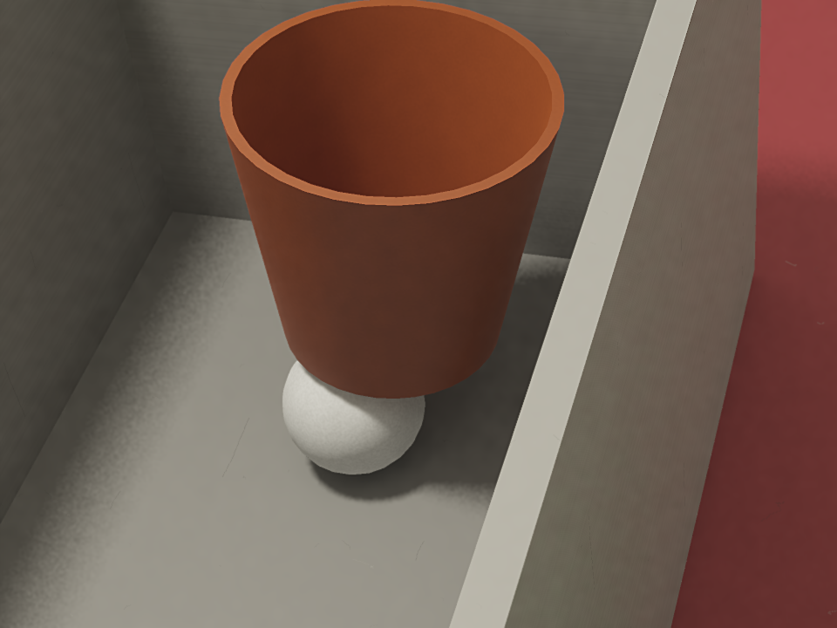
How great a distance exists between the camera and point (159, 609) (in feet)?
1.642

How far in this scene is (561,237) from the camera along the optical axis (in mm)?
574

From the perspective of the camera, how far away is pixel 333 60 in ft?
1.626

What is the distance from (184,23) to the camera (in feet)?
1.821

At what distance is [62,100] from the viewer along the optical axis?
53.2 centimetres

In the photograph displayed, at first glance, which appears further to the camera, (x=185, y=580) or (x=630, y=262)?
(x=185, y=580)

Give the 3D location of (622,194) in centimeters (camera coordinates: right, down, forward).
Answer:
(3.8, -2.3, 34.8)

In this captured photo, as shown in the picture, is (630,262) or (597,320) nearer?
(597,320)

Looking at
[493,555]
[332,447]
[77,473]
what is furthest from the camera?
[77,473]

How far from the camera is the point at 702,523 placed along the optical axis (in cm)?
50.8

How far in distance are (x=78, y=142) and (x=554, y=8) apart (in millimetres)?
145

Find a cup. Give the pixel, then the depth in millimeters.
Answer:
(391, 135), 512 millimeters

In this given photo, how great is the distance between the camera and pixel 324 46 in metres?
0.492

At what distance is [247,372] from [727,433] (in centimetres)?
14.4

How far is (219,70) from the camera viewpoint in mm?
564

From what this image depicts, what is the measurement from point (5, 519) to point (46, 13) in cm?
14.4

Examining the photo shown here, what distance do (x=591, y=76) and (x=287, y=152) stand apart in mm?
92

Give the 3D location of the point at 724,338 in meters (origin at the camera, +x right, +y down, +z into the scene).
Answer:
(0.086, 0.007, 0.518)
